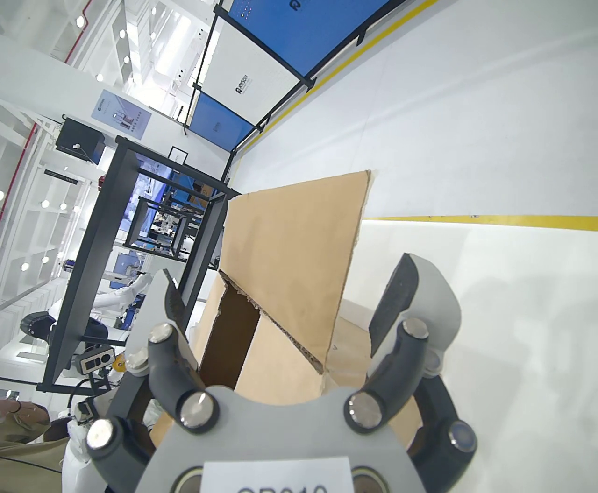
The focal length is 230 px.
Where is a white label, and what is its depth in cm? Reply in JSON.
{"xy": [314, 475], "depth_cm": 5.5}
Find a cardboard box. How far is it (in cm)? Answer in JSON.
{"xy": [300, 278], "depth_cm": 16.3}
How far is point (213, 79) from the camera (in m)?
2.82
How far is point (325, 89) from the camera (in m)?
2.20
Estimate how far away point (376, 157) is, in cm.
134.4
